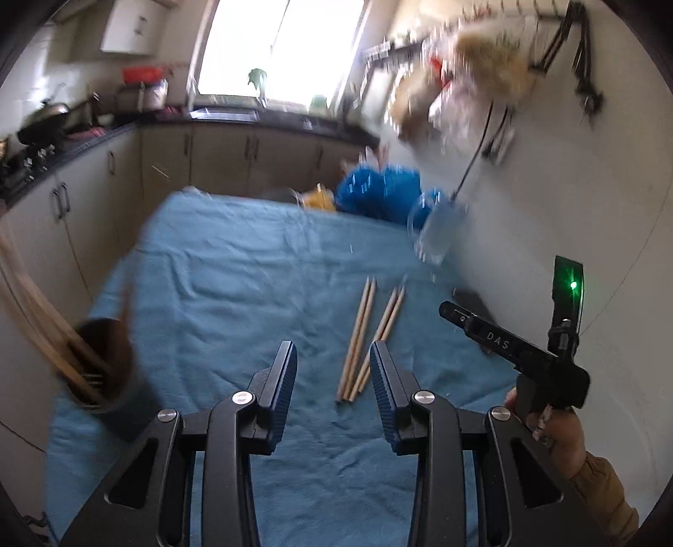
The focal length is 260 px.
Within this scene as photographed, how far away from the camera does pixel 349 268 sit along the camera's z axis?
472 millimetres

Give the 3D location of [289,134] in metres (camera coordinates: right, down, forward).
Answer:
(-0.250, -0.819, 1.267)

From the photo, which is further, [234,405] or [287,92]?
[287,92]

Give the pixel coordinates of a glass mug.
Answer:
(437, 231)

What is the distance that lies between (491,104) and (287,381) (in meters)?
0.876

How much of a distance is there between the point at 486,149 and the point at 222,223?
0.734 metres

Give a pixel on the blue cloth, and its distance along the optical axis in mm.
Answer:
(252, 269), 396 mm

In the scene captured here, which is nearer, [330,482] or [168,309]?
[330,482]

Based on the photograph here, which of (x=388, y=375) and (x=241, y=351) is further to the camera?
(x=241, y=351)

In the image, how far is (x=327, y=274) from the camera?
44.1 centimetres

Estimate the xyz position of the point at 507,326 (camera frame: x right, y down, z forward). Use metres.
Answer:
(0.439, 0.115, 0.541)

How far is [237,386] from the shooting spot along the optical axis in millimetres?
249

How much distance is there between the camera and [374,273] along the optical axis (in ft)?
1.588

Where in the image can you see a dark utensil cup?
(105,366)

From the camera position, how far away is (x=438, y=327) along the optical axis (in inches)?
16.41

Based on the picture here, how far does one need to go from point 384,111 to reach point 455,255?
1.074 meters

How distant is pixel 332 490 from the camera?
187 millimetres

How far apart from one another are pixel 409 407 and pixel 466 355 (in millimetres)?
373

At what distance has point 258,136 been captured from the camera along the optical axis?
1.238 meters

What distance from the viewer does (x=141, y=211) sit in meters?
1.319
